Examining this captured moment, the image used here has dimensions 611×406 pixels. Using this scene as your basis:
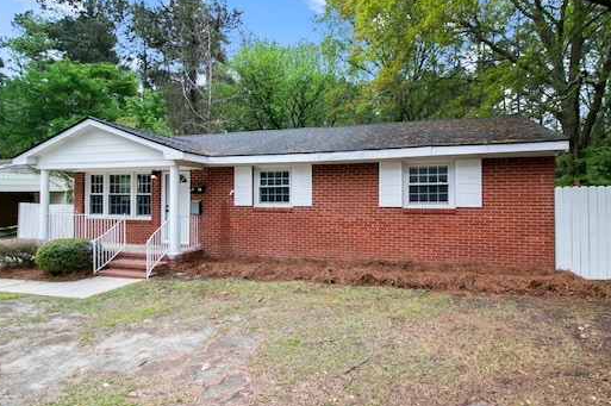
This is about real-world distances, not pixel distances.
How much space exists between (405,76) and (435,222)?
13.3m

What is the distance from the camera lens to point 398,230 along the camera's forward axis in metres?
8.69

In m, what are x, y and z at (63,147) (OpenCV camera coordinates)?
(-6.81, -1.59, 10.54)

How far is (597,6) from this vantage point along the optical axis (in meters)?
9.86

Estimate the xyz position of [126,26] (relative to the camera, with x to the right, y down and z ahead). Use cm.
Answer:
(-1365, -1356, 2827)

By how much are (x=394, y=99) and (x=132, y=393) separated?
17.7 m

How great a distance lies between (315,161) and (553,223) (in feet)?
18.2

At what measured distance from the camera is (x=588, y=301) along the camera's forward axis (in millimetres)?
5852

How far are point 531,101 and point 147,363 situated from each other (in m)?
14.2

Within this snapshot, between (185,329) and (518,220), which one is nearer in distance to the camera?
(185,329)

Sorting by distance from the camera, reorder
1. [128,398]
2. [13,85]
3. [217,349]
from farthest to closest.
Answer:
[13,85] → [217,349] → [128,398]

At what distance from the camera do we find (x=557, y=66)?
11.1 m

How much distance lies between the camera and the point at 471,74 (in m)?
16.2

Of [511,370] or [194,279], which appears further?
[194,279]

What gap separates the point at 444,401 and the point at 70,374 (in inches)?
148

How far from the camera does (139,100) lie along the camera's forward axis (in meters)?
21.4

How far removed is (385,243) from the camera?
882cm

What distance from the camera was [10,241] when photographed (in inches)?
381

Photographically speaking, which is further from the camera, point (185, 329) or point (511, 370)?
point (185, 329)

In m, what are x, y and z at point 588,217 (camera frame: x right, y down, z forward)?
(5.93, 0.30, 7.17)

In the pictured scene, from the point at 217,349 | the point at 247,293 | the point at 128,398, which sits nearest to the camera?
the point at 128,398

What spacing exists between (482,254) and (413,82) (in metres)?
11.0

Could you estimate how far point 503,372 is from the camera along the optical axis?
353cm
